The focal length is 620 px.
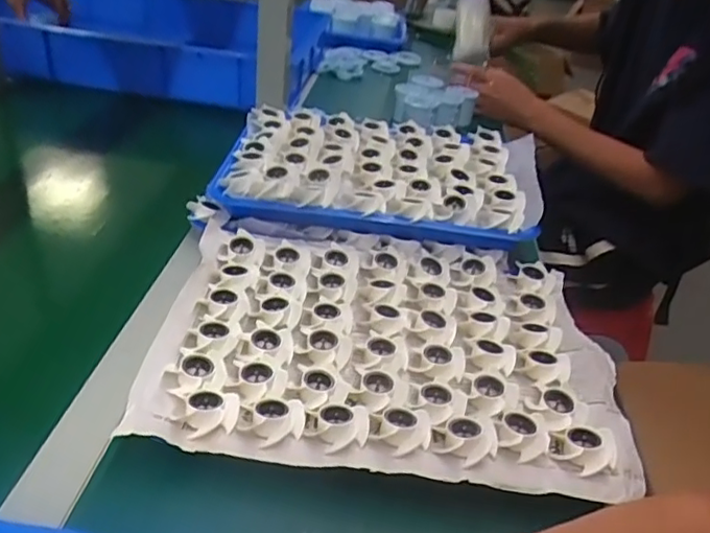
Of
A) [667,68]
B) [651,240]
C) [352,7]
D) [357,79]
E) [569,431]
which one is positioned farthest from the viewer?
[352,7]

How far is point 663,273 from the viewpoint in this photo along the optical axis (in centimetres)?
116.3

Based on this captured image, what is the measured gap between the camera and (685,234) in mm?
1152

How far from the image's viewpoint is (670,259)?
1160mm

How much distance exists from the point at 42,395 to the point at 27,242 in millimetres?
334

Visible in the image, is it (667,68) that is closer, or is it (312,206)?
(312,206)

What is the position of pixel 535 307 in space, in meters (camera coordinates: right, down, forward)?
(0.162, 0.037, 0.559)

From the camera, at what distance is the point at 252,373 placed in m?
0.46

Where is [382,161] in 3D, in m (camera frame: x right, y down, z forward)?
(0.031, -0.118, 0.696)

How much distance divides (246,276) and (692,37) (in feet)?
2.61

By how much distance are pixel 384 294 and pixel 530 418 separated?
0.523 feet

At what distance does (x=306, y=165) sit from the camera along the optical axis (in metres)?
0.66

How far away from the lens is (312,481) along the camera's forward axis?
398mm

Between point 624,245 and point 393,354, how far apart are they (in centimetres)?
80.4

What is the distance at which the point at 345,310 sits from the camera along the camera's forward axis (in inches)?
20.77

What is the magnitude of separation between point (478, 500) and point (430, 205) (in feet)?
0.99

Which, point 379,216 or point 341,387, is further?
point 379,216

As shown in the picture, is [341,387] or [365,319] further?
[365,319]

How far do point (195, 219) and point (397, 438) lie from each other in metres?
0.33

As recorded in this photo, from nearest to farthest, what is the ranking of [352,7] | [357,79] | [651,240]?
[651,240], [357,79], [352,7]

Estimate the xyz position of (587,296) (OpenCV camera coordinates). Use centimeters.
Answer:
(42.2, 5.4, 113.0)

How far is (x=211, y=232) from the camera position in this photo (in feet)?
1.96

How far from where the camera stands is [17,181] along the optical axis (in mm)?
1100
